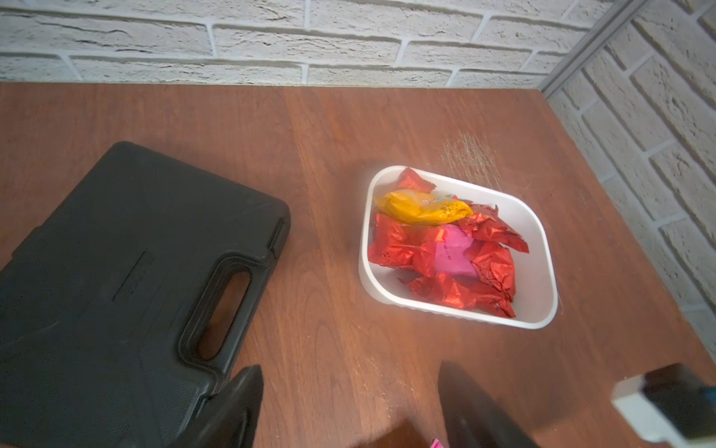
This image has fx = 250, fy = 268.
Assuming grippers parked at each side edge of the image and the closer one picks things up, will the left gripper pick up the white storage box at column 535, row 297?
no
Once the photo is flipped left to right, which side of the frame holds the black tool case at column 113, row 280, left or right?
right
